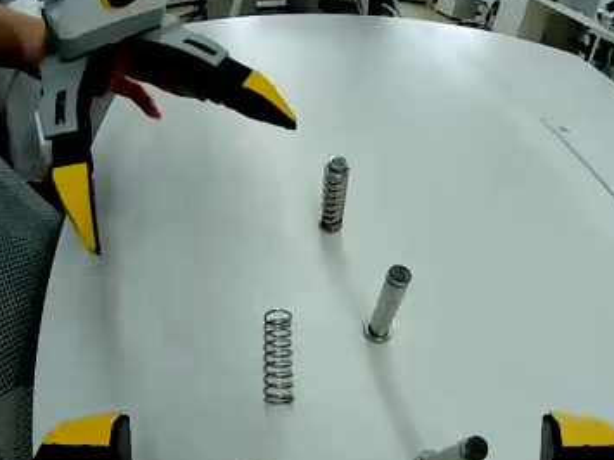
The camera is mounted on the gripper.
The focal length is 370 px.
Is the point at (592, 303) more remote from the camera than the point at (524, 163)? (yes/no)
no
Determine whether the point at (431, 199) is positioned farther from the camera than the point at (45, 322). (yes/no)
yes
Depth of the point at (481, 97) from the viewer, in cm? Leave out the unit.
44.4
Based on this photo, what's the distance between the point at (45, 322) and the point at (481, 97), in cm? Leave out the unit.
54.5
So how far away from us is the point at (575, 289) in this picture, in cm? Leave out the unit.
22.9
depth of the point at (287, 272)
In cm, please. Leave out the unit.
23.4
